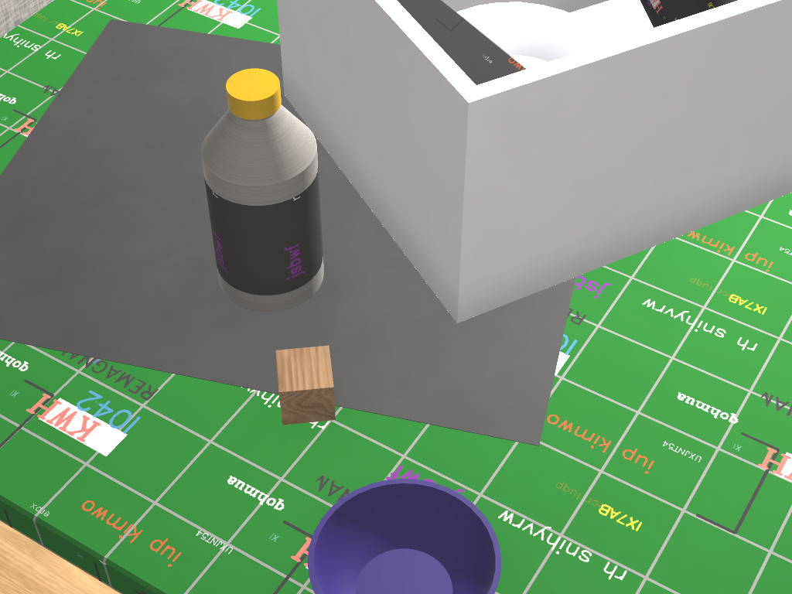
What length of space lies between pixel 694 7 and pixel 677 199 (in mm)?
132

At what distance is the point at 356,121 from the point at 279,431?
0.219 metres

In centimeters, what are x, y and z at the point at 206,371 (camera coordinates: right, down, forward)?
(-11.3, 4.5, 76.7)

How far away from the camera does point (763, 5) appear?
735mm

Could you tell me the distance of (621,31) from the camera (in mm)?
1006

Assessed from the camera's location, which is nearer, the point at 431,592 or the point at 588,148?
the point at 431,592

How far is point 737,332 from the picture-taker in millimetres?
790

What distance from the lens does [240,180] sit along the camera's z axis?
2.383 ft

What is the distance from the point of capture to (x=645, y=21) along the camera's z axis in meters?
1.015

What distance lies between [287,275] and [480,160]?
0.489 ft

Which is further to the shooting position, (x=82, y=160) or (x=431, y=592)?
(x=82, y=160)

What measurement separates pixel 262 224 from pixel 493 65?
200 millimetres

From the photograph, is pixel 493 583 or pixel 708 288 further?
pixel 708 288

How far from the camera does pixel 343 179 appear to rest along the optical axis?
88.8cm

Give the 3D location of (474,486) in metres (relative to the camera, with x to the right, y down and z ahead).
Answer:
(0.043, 0.104, 0.711)

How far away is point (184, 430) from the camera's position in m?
0.737

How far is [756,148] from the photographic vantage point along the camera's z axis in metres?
0.824
